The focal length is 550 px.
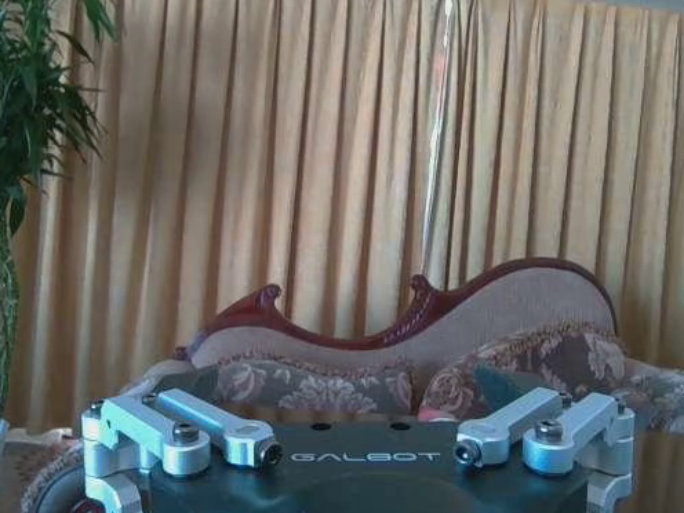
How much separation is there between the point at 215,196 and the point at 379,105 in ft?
2.938

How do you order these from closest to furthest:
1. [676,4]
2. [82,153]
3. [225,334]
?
[225,334] < [82,153] < [676,4]

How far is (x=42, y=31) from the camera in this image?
1.864 metres

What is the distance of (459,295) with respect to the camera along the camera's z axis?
2127mm

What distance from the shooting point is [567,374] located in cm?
186.1

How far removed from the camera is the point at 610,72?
2763mm

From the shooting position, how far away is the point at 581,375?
186.0 cm

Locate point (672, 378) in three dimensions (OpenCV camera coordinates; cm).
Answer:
(108.1, 40.0, 181.9)

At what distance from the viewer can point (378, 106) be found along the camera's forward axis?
8.557 ft

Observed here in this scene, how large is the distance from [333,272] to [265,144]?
68.8cm

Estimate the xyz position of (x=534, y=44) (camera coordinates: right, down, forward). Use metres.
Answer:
(0.956, -1.056, 2.722)

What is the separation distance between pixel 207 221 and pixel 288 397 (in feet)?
3.648

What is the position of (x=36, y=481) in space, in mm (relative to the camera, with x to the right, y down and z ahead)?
(-615, 454, 1067)

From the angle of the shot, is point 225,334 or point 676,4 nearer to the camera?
point 225,334

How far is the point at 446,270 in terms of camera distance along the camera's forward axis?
8.768ft

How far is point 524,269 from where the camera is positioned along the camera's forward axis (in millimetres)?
2138

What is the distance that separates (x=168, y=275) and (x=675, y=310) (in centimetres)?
255.4

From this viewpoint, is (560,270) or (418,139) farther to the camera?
(418,139)

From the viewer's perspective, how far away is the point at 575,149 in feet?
9.072

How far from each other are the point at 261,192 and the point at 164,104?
1.986 feet

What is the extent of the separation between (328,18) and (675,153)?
188.2 cm

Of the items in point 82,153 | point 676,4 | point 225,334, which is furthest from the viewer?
point 676,4

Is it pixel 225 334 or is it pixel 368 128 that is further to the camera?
pixel 368 128
